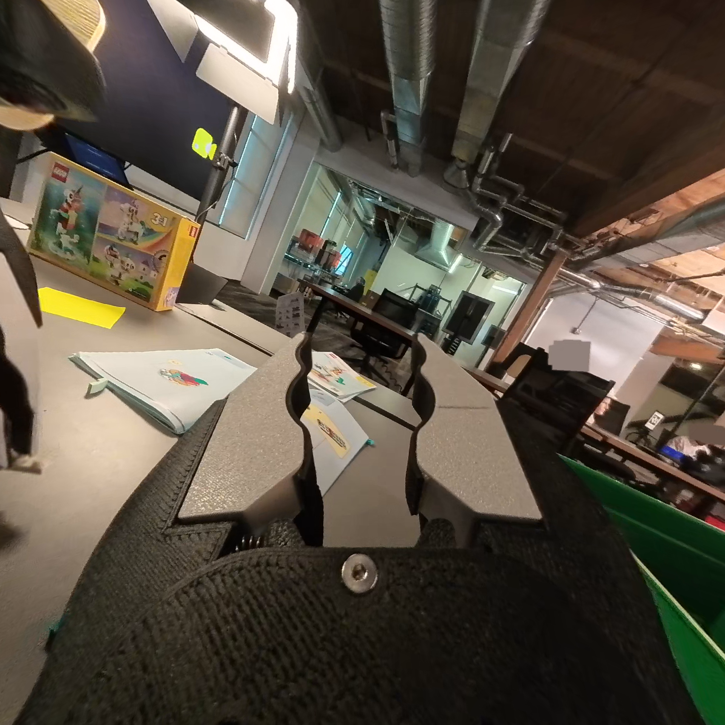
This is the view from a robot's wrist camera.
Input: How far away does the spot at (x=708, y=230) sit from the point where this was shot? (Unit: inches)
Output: 103.7
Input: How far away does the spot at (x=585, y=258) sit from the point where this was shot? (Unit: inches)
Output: 173.8
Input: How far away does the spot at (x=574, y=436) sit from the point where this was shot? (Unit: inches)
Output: 71.5
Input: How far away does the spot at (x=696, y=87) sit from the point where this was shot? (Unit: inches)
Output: 86.2
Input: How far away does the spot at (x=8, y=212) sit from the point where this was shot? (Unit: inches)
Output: 22.4
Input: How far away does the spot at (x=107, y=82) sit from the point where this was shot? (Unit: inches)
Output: 53.1
